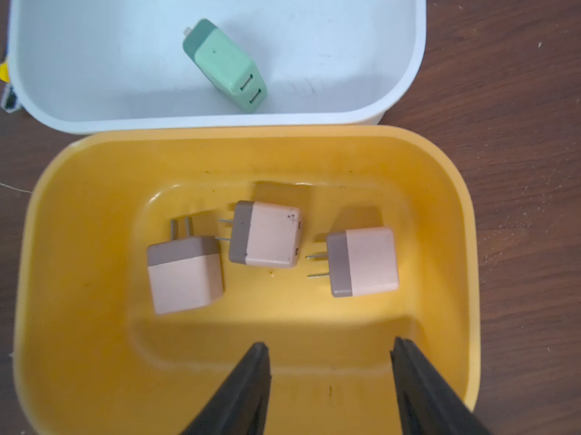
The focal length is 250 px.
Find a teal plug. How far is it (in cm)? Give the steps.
Position in the image: (225, 63)
Edge pixels: (210, 80), (240, 48)
Span in the image = sqrt((240 - 210)^2 + (80 - 48)^2) = 44 px
Actual span: about 2.9 cm
Distance = focal length * actual span / span in the image = 250 * 2.9 / 44 = 16.5 cm
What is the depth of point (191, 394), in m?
0.18
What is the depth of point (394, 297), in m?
0.19
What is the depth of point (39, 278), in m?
0.14
